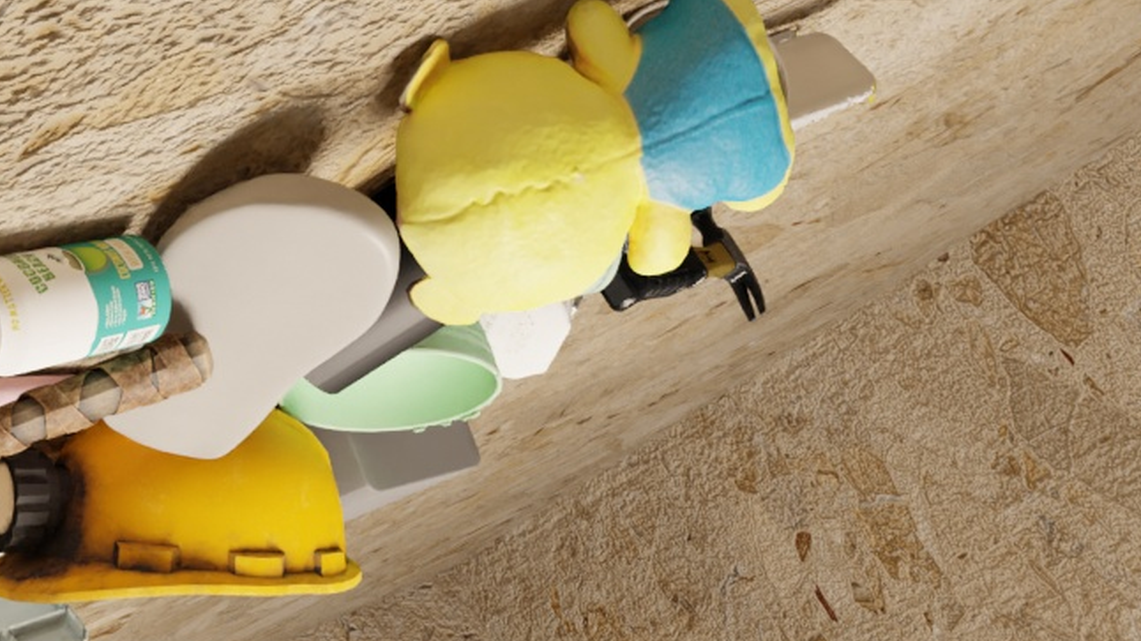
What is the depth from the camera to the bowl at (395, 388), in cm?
108.7
